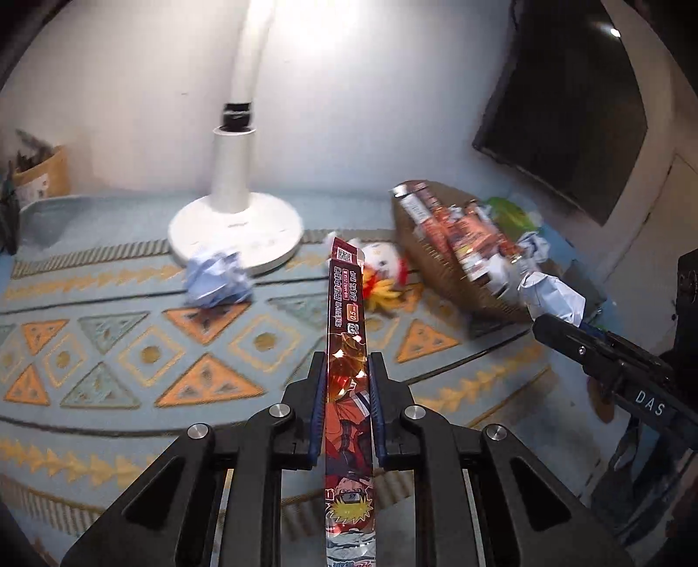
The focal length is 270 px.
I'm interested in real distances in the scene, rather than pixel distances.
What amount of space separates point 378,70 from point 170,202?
347mm

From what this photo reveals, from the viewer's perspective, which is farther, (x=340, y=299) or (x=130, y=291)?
(x=130, y=291)

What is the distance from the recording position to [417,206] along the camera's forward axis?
277mm

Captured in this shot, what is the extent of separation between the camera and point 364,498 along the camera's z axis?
6.8cm

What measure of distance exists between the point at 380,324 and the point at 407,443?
190 mm

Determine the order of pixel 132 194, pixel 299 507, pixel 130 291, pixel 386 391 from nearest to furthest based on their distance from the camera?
pixel 386 391, pixel 299 507, pixel 130 291, pixel 132 194

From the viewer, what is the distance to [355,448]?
8.1cm

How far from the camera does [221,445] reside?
0.205 feet

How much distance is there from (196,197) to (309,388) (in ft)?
1.138

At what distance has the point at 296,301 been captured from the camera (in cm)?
24.9

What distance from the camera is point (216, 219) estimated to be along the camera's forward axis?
278 mm

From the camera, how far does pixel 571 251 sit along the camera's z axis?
0.442 meters

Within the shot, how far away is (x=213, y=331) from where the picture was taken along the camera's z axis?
0.666 feet

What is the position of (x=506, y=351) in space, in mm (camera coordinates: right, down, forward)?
(191, 72, 272)

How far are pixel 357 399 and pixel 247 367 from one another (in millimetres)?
124

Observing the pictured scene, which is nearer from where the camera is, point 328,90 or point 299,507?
point 299,507

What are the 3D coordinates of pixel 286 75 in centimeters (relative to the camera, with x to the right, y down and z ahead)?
(-7.7, -27.7, 25.7)
